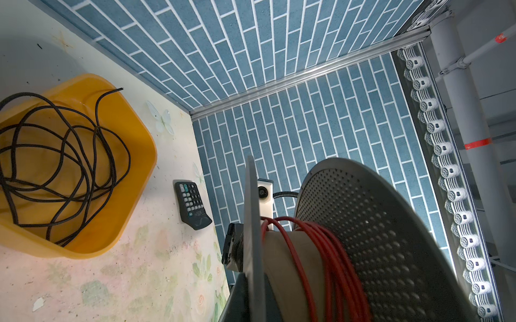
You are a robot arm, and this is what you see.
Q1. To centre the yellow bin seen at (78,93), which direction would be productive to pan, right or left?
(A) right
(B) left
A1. (B) left

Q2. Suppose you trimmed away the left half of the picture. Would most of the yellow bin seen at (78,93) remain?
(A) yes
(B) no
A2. (B) no

